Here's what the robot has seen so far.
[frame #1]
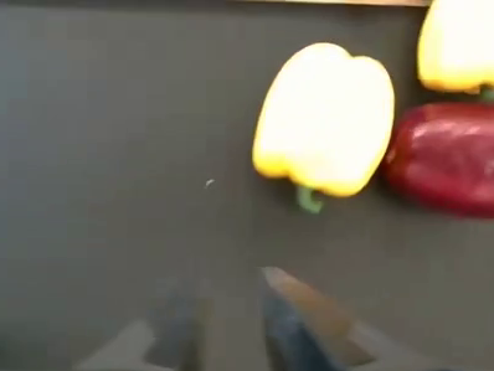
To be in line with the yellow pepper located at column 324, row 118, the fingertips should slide 5.5 cm right.
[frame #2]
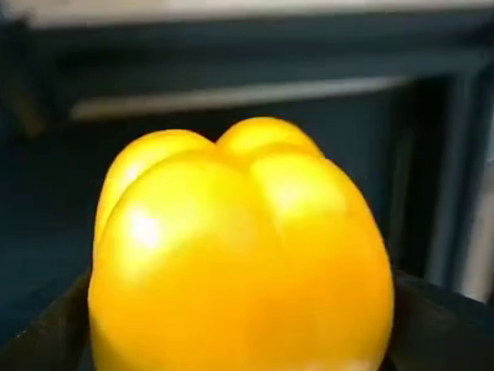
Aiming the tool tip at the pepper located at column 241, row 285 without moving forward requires 0.3 cm left and 1.6 cm up.
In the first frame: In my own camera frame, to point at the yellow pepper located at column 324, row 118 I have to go up.
